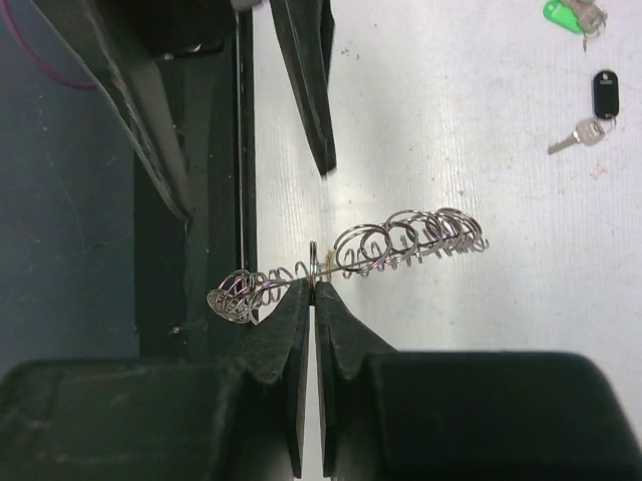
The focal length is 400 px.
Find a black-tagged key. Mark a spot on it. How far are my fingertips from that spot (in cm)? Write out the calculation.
Where the fingertips would meet: at (311, 288), depth: about 14.9 cm
Black-tagged key: at (605, 82), depth: about 37.5 cm
Forward = object depth - fingertip depth = 37.5 - 14.9 = 22.6 cm
Right of the fingertips: about 27.8 cm
Down from the fingertips: about -16.9 cm
Straight-line distance = sqrt(forward^2 + right^2 + down^2) = sqrt(22.6^2 + 27.8^2 + (-16.9)^2) = 39.6 cm
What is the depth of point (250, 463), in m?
0.049
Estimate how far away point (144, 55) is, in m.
0.142
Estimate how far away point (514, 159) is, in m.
0.393
